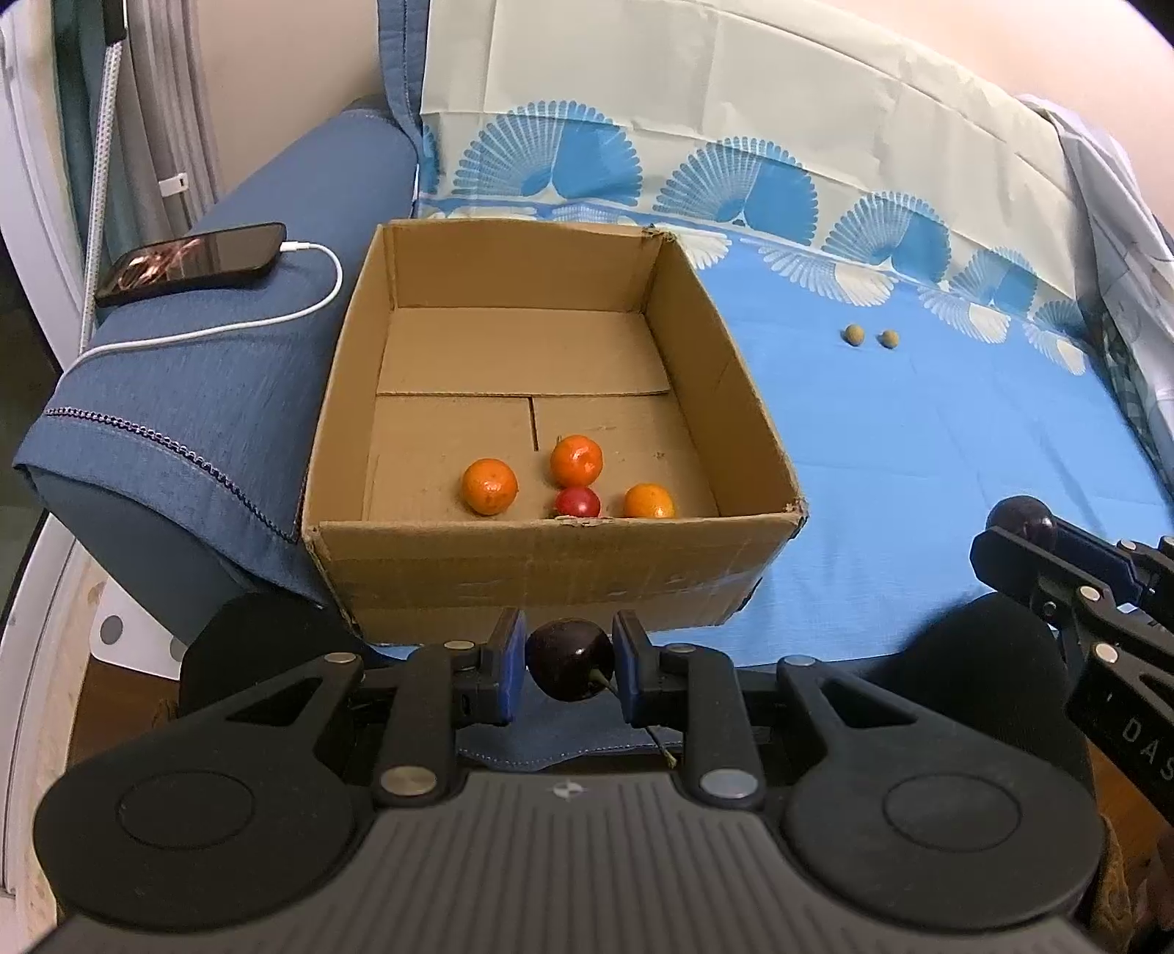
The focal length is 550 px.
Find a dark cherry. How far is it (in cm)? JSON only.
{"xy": [569, 659], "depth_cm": 12.7}
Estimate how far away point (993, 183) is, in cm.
65.7
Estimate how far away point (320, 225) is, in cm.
41.6
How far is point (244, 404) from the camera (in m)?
0.30
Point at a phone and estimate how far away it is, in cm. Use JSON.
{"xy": [192, 263], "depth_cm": 31.4}
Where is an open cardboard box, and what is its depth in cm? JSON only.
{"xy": [547, 547], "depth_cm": 28.4}
